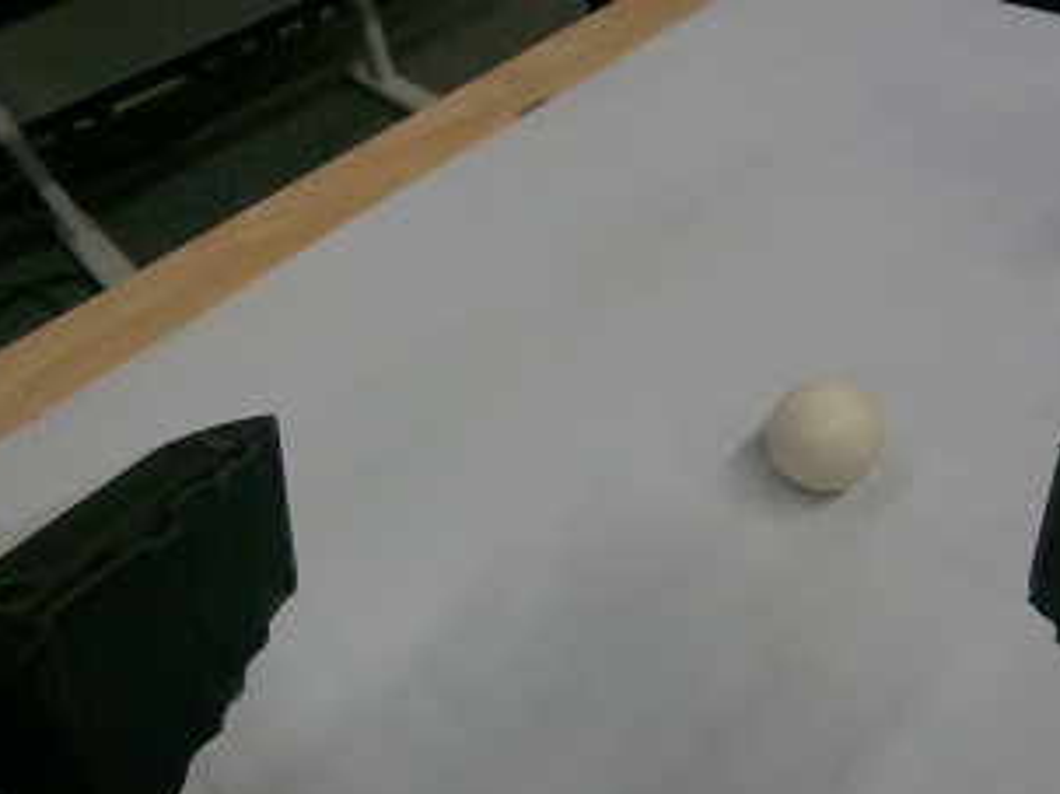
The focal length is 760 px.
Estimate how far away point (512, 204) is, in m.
0.417
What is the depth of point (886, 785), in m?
0.219
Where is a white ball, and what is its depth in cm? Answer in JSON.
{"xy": [823, 435], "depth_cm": 25.9}
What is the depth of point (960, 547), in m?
0.264
